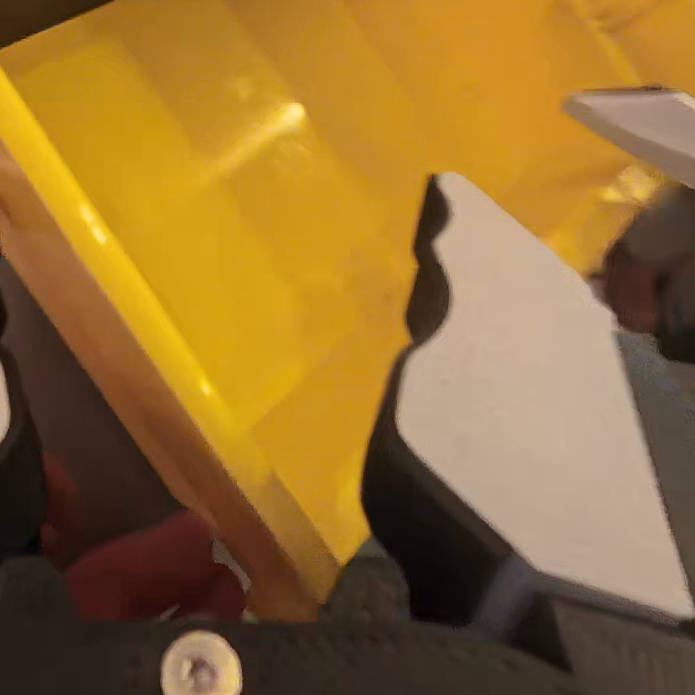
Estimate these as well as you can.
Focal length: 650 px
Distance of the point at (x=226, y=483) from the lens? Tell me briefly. Looking through the camera, the point at (x=226, y=483) is about 10.7 centimeters away.
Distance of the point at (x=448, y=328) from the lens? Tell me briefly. Looking through the camera, the point at (x=448, y=328) is about 9.1 centimeters away.
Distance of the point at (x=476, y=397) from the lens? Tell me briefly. Looking through the camera, the point at (x=476, y=397) is about 8.4 centimeters away.
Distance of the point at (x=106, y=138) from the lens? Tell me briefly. Looking through the camera, the point at (x=106, y=138) is about 17.2 centimeters away.
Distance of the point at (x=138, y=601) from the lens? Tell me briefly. Looking through the camera, the point at (x=138, y=601) is about 14.5 centimeters away.
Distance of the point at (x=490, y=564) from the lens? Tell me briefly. Looking through the camera, the point at (x=490, y=564) is about 7.0 centimeters away.
